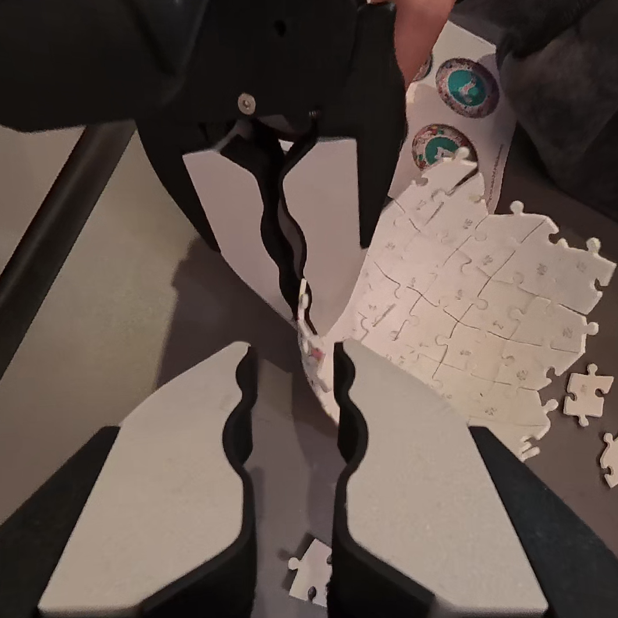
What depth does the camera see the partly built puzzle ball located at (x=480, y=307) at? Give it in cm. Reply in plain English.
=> Around 23.9 centimeters.
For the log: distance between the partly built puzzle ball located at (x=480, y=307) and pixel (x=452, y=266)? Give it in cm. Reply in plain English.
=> Just about 2.5 centimeters.
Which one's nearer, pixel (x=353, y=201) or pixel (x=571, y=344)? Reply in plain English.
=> Pixel (x=353, y=201) is closer.
